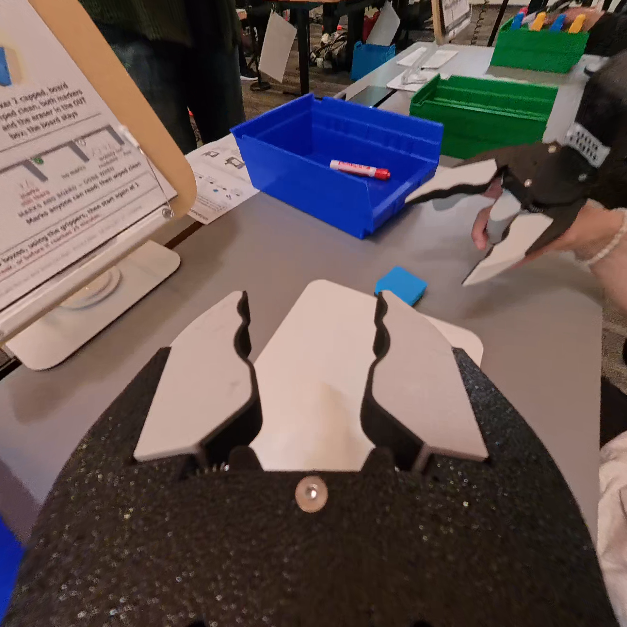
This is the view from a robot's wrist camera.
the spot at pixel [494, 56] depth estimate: 1022mm.
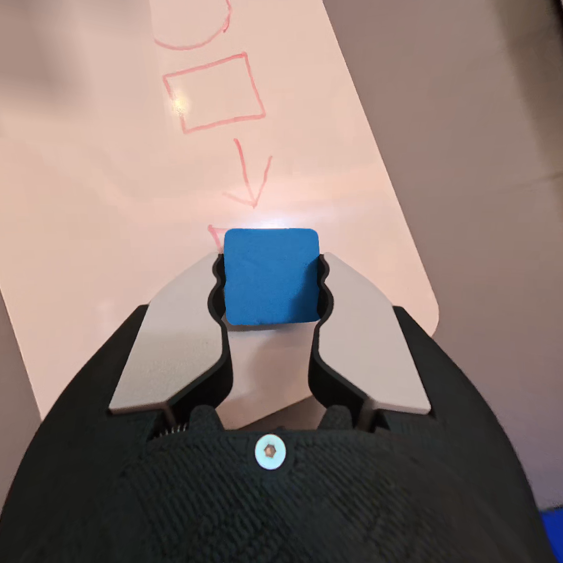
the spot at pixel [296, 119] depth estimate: 163mm.
